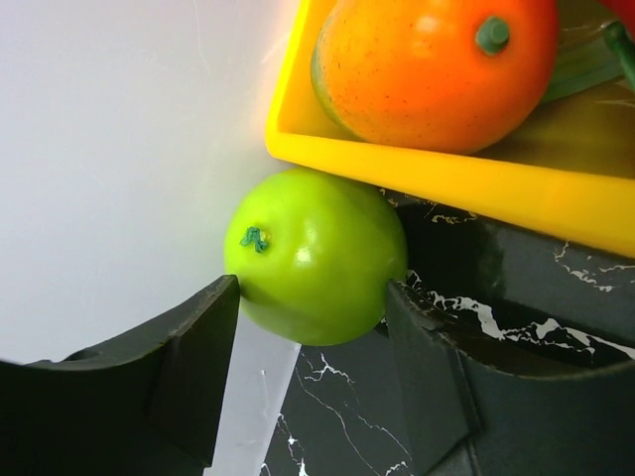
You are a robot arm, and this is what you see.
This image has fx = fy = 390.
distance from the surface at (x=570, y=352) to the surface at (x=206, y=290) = 118 mm.
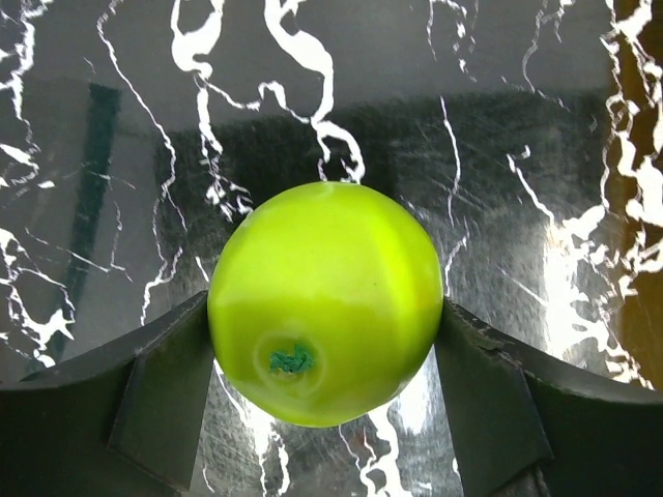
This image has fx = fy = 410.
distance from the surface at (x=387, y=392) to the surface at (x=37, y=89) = 180 mm.
